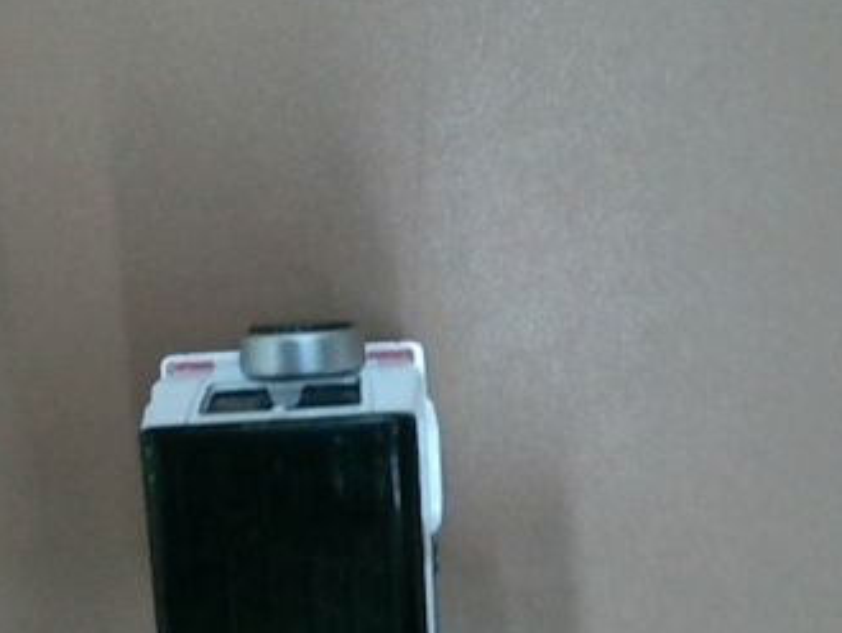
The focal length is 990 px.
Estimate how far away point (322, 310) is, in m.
0.196
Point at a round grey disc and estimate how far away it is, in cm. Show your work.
Pixel: (315, 350)
Edge pixels: (240, 354), (362, 348)
Size in pixels = √((362 - 240)² + (354 - 348)²) = 122 px
Actual size ≈ 1.9 cm
Distance = focal length · actual size / size in pixels = 990 · 1.9 / 122 = 15.4 cm
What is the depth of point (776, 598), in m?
0.208
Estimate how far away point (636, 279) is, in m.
0.199
